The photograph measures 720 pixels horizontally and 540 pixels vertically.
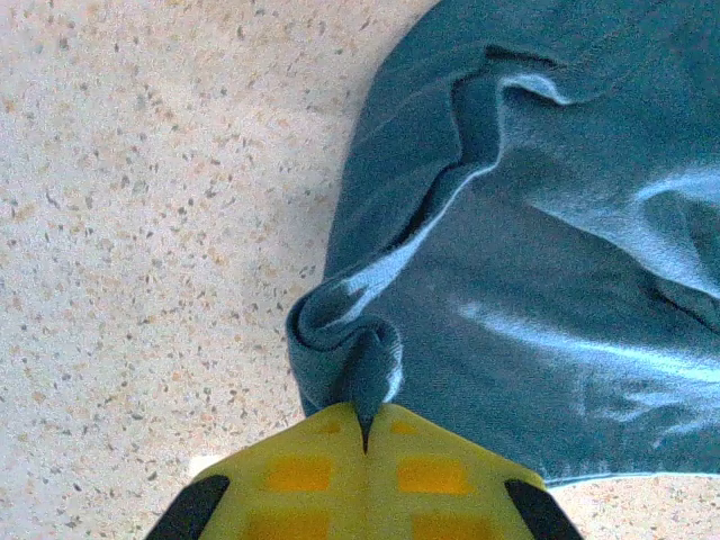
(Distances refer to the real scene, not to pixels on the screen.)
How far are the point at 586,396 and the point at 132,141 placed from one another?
20.7cm

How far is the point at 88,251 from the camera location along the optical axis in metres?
0.159

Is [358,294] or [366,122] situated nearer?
[358,294]

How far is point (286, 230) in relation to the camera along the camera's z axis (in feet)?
0.545

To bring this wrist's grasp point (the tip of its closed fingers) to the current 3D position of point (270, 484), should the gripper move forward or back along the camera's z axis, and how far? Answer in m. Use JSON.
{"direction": "back", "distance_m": 0.029}

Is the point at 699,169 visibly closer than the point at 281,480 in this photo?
No

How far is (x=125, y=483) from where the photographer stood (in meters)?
0.172

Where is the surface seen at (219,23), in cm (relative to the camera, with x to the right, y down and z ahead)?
(-5.0, -8.7, 15.4)

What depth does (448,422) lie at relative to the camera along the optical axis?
178 millimetres

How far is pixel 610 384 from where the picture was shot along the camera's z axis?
18.6 centimetres

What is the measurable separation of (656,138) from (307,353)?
6.18 inches

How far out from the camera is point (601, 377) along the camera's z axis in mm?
184

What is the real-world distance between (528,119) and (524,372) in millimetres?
101

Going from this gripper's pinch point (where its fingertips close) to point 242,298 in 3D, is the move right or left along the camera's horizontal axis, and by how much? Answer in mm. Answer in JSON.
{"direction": "left", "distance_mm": 46}

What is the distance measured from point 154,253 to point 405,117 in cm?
10.4

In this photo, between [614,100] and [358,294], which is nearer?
[358,294]

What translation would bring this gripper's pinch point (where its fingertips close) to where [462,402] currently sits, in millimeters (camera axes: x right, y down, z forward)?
(41, 20, 85)

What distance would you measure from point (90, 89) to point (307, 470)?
15.3 centimetres

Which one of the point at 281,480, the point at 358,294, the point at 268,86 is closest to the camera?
the point at 281,480

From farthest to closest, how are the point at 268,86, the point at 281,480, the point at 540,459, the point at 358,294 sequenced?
the point at 540,459, the point at 268,86, the point at 358,294, the point at 281,480

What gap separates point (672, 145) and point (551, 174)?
48 mm

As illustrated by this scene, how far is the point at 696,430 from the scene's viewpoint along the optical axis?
195mm

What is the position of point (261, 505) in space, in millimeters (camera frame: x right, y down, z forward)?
(-13, 32, 58)

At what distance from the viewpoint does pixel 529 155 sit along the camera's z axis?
0.167m

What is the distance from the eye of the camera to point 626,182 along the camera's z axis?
0.162 metres

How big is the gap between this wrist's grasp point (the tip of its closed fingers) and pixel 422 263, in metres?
0.087

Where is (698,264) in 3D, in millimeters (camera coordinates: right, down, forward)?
(132, -2, 170)
